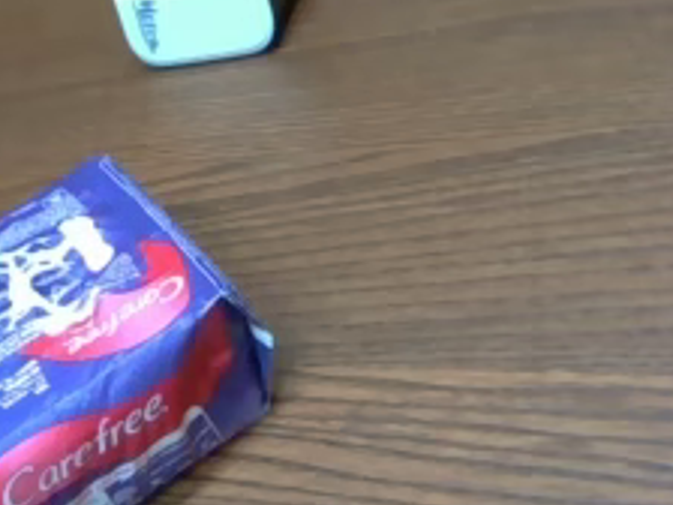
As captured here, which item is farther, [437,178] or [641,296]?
[437,178]

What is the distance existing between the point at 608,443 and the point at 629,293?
0.059 metres

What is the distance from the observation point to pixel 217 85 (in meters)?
0.509

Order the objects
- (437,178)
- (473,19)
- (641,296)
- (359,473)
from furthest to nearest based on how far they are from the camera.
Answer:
(473,19)
(437,178)
(641,296)
(359,473)

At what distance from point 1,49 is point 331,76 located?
0.271m

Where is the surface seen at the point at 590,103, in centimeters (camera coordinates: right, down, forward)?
(10.4, -6.3, 41.3)

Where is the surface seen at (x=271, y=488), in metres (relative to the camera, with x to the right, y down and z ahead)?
(-0.021, 0.072, 0.311)

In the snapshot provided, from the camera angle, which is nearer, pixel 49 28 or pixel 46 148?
pixel 46 148

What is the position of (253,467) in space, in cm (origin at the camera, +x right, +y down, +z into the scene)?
(-2.7, 6.7, 31.9)

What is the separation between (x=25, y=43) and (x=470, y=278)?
402mm

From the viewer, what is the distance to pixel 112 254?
0.322 m

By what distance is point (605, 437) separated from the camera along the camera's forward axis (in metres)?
0.295

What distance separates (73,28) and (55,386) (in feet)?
1.302

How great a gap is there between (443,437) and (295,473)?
47 millimetres

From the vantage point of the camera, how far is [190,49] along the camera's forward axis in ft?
1.738

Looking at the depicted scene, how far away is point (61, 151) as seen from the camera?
0.505m

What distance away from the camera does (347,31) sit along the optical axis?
0.517m

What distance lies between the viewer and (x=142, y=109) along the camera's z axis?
51.5cm

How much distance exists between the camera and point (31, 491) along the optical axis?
0.932 feet

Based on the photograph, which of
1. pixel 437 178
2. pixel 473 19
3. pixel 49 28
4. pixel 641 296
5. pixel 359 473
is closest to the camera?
pixel 359 473

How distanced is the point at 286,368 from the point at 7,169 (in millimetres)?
237

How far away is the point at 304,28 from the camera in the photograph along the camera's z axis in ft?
1.749

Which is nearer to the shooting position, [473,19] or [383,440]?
[383,440]
